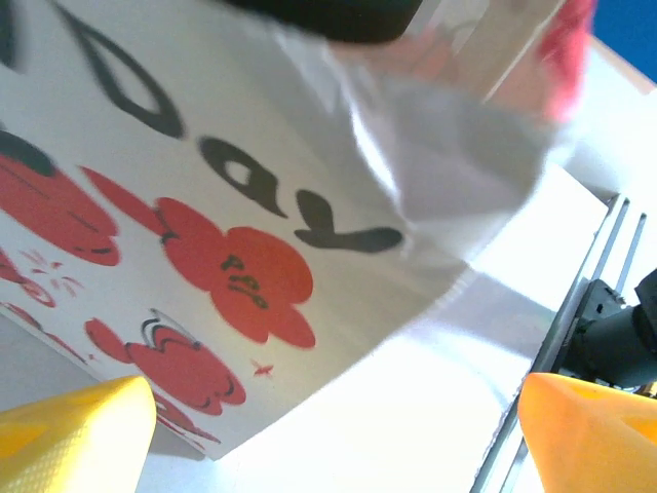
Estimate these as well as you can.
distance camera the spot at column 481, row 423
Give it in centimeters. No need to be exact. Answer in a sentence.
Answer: Seen from the camera, the spot at column 481, row 423 lies at a depth of 31 cm.
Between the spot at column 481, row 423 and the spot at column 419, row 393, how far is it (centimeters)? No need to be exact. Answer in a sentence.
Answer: The spot at column 481, row 423 lies at a distance from the spot at column 419, row 393 of about 6 cm.
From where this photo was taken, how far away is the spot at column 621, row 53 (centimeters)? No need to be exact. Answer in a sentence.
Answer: Measured from the camera, the spot at column 621, row 53 is 51 cm away.
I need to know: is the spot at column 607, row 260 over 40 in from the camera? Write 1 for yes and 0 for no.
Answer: 0
